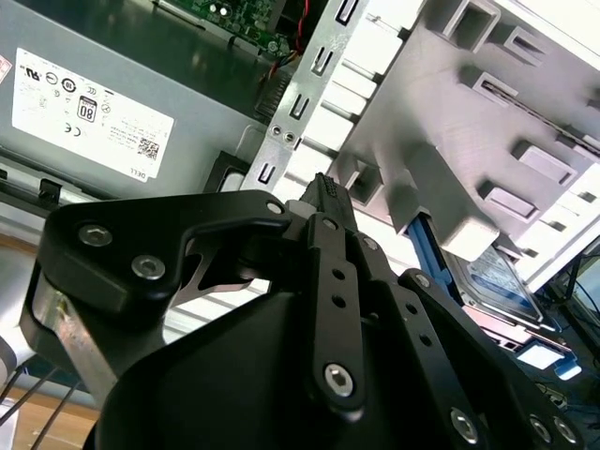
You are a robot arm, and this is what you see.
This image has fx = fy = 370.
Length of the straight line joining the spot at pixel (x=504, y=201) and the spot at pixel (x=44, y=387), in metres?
0.977 m
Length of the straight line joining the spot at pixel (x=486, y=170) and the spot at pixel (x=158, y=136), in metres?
0.303 m
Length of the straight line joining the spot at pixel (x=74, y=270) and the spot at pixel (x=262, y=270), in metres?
0.055 m
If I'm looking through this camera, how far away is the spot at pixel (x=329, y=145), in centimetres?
35.7 cm
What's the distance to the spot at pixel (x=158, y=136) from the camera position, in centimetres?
19.3 cm
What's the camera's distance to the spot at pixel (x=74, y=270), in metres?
0.071 m
